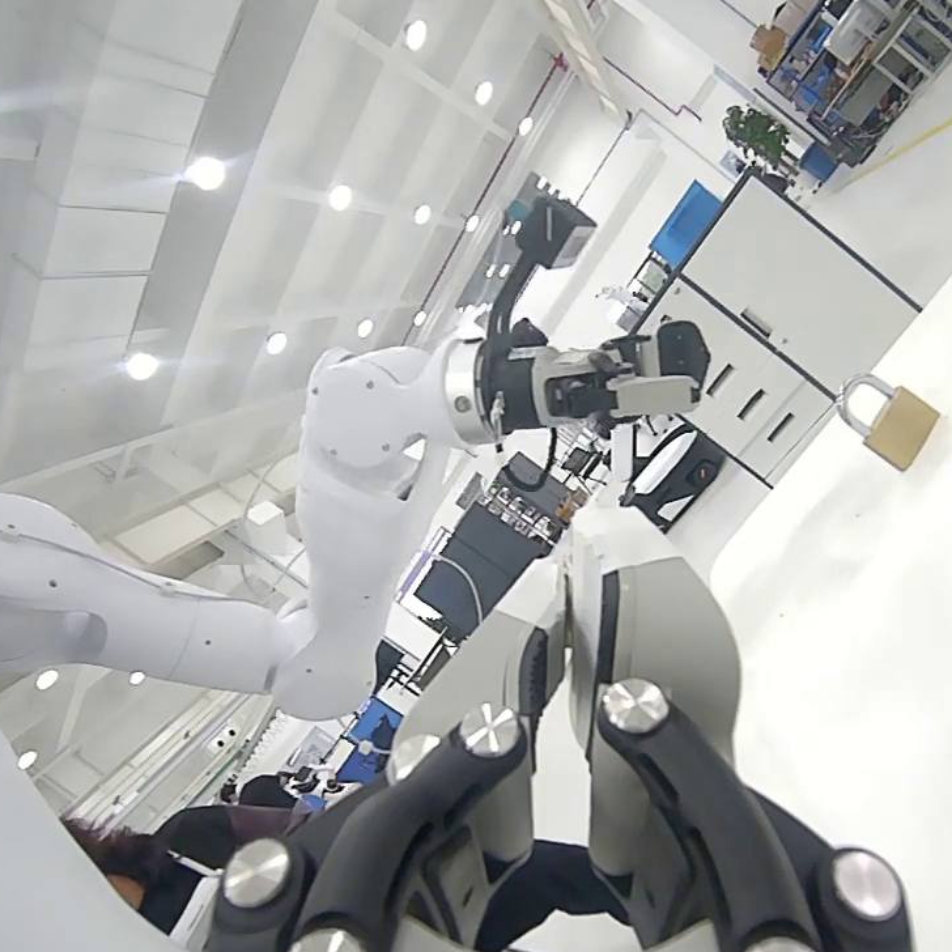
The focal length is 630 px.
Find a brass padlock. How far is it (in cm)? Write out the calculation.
Position in the image: (900, 429)
Opposite edges: (865, 443), (902, 387)
Apparent span = √((902 − 865)² + (443 − 387)²) = 67 px
Actual span ≈ 4.4 cm
Depth = focal length × actual span / apparent span = 630 × 4.4 / 67 = 41.4 cm
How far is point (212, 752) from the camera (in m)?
5.061
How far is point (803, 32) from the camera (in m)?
4.570
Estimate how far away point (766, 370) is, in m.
2.230
